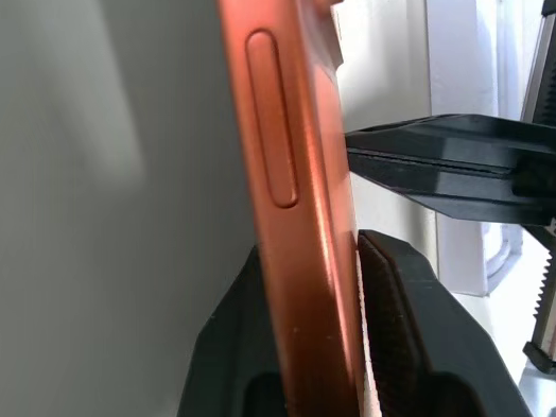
Operator: how far away is the surface at <436, 299> from the surface at <254, 341>
Answer in cm.
Robot: 2.9 centimetres
Operator: I want to know how far the surface at <91, 27> is from the surface at <4, 100>. Answer in cm.
Robot: 2.0 centimetres
Operator: Any idea how far the surface at <414, 191> is from the surface at <379, 371> (cm)?
Robot: 6.6 centimetres
Operator: How much further away from here is the surface at <414, 191> than the surface at <29, 337> (cm)?
Robot: 5.4 centimetres
Operator: The surface at <254, 341> — depth (cm)?
Robot: 6.4 centimetres
Operator: Report the depth value at the surface at <436, 299>. Answer in cm.
Robot: 6.6 centimetres
